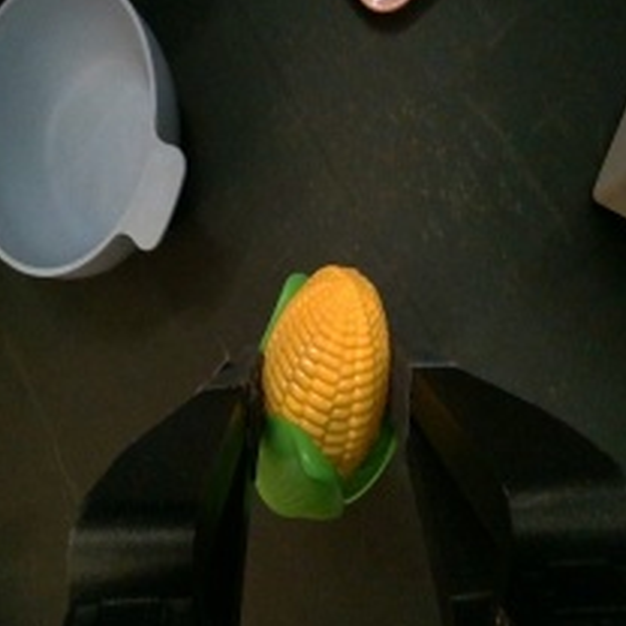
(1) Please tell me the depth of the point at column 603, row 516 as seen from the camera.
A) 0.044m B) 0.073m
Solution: B
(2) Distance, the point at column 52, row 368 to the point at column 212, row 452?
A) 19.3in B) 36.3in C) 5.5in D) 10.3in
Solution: D
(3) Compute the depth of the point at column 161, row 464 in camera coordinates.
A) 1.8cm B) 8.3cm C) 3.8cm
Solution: B
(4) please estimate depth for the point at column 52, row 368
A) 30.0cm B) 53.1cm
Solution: A
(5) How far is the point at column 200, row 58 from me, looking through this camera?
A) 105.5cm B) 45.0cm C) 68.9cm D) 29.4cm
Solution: D
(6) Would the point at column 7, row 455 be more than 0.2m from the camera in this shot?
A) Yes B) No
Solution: A
